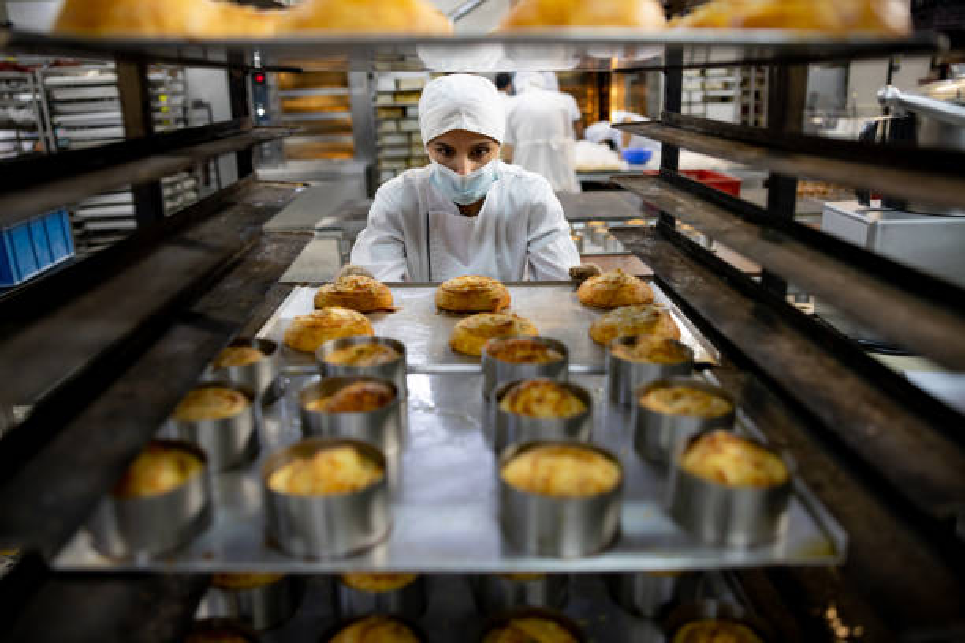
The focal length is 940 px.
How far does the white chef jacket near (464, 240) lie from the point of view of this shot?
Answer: around 176.9 cm
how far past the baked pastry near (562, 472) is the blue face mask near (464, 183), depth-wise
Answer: around 84.4 cm
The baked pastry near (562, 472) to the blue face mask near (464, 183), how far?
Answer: around 93.0 cm
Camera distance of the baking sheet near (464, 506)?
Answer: around 83.4 cm
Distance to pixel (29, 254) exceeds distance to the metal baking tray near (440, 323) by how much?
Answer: around 101.8 cm
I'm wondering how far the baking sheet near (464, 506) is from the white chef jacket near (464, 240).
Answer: around 98.7 cm
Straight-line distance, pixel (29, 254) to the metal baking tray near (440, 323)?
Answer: around 149.1 cm
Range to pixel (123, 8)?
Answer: around 78.6 cm
